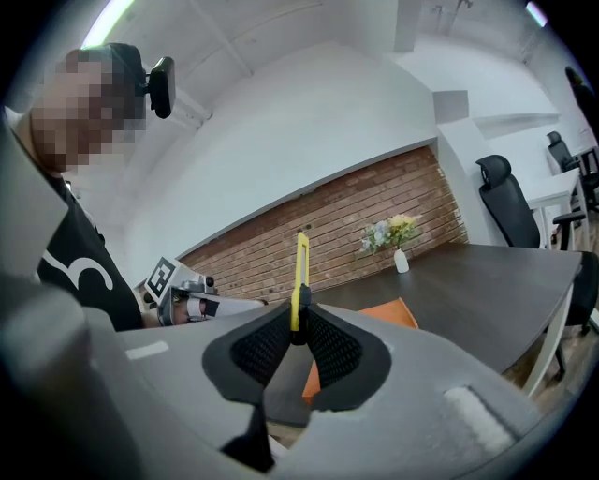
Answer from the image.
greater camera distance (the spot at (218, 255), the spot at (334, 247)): the spot at (218, 255)
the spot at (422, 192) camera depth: 738 mm
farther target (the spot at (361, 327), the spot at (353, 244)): the spot at (353, 244)
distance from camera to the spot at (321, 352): 83 mm
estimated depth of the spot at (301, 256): 131 mm
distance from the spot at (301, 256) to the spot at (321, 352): 81 mm
